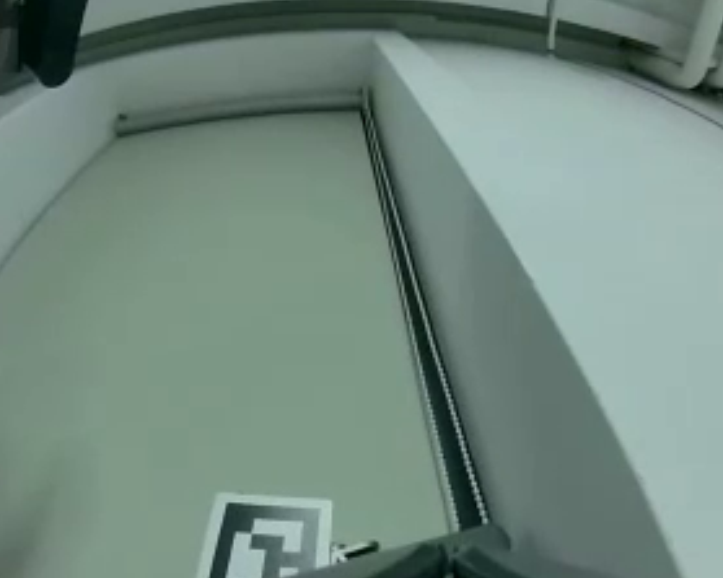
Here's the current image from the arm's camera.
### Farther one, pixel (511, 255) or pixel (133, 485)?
Pixel (133, 485)

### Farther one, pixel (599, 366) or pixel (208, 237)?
Pixel (208, 237)

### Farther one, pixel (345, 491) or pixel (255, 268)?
Pixel (255, 268)

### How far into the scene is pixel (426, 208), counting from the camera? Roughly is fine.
50cm

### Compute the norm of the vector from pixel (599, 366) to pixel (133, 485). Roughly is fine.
43cm

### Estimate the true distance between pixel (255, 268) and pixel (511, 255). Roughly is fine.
43cm

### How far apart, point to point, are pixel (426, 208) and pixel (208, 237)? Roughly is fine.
37cm

